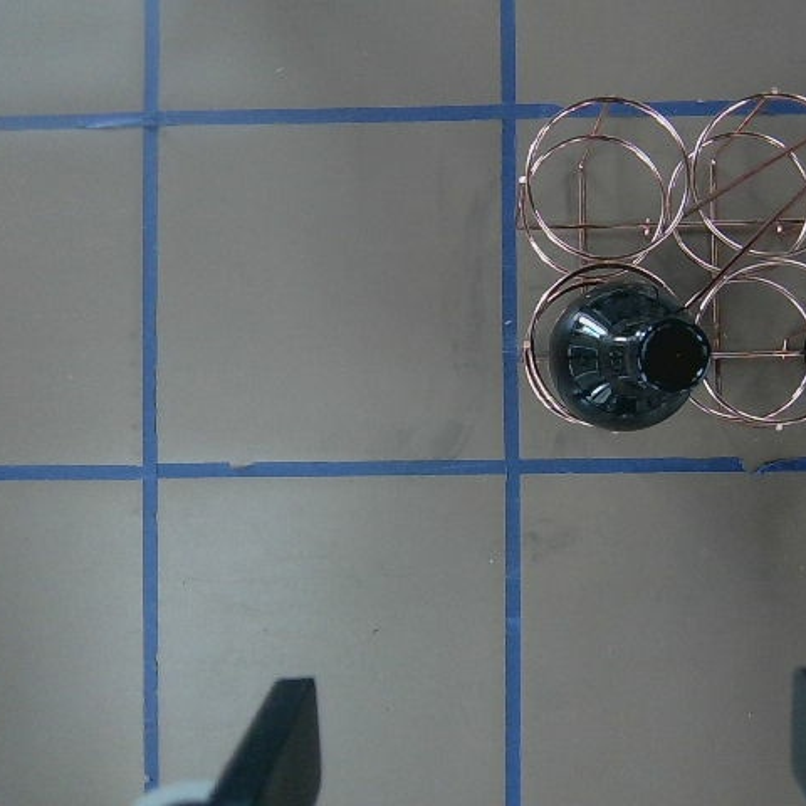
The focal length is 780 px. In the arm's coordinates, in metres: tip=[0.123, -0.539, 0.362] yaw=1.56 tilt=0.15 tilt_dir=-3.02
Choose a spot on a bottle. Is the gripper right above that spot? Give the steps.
Bottle: at (628, 353)
Going straight down, the gripper lands at: (525, 521)
Error right in the image ~ 0.036 m
Error up in the image ~ 0.083 m
Image right, in the arm's axes = (cos(yaw), sin(yaw)) = (cos(1.56), sin(1.56)) = (0.011, 1.000)
Image up, in the arm's axes = (-sin(yaw), cos(yaw)) = (-1.000, 0.011)
Move = error right * image right + error up * image up = 0.036 * (0.011, 1.000) + 0.083 * (-1.000, 0.011) = (-0.083, 0.037) m
Goal = tip + move = (0.123, -0.539) + (-0.083, 0.037) = (0.040, -0.502) m
Distance to move = sqrt((-0.083)**2 + 0.037**2) = 0.091 m
Lined up (within 0.02 m)? 0.091 >= 0.02, so no
